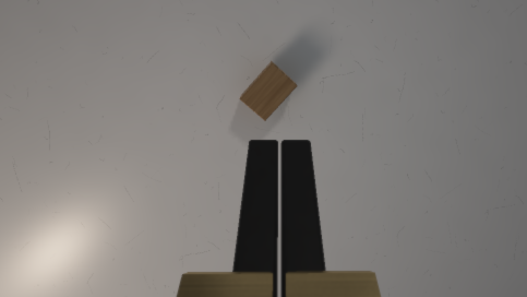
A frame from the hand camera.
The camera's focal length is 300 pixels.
TCP lateral offset to the block (millimetres; positive means right): -8
end effector approach distance the block (millimetres): 80
